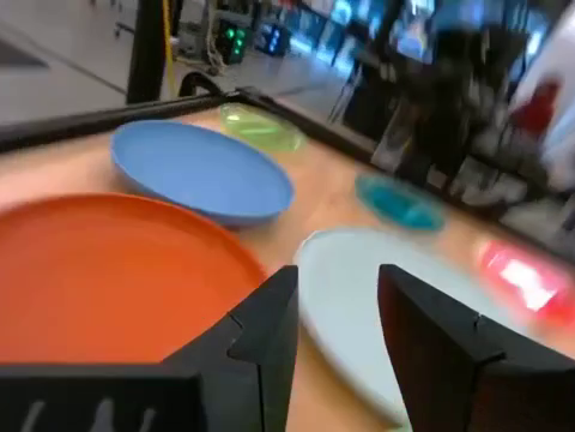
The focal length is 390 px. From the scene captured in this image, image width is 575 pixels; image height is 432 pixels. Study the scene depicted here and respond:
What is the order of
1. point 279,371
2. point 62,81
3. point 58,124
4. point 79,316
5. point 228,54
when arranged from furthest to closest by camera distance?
point 228,54, point 62,81, point 58,124, point 79,316, point 279,371

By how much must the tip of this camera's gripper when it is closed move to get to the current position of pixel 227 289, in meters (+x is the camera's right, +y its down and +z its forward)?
(-0.060, 0.036, 0.188)

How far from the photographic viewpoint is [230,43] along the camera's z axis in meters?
5.219

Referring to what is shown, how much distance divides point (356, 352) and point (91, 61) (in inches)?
147.48

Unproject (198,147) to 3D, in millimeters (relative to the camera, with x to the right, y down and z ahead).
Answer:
(-109, -85, 482)

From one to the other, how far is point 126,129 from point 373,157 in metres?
0.457

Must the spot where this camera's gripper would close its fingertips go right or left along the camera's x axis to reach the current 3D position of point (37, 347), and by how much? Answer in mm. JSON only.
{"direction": "left", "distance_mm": 146}

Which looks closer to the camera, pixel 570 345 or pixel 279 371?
pixel 279 371

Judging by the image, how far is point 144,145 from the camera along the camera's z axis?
0.431 metres

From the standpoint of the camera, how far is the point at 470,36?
1.685 ft

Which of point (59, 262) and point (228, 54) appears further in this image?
point (228, 54)

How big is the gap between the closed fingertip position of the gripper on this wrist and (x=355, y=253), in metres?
0.321

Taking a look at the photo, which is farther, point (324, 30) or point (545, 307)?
point (324, 30)

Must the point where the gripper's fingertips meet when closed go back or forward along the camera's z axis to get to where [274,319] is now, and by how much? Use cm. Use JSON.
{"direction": "back", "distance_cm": 3.5}

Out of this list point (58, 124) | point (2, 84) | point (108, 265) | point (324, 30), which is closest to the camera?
point (108, 265)

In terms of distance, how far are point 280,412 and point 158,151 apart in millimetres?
400

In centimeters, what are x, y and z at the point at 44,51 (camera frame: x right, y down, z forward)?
(-192.4, -130.9, 312.9)

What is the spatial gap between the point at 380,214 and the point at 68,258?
406 millimetres

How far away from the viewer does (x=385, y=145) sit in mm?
760

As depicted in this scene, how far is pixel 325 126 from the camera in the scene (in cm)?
80.8

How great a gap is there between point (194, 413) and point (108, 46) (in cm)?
450.8

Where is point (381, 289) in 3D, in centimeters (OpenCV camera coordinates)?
(2.4, 1.9, 9.7)

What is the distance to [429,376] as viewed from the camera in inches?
2.80

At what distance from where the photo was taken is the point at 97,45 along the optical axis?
3.747 m

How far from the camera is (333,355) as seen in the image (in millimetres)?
272

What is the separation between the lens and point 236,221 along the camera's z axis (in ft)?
1.194

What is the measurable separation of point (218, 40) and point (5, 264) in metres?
5.478
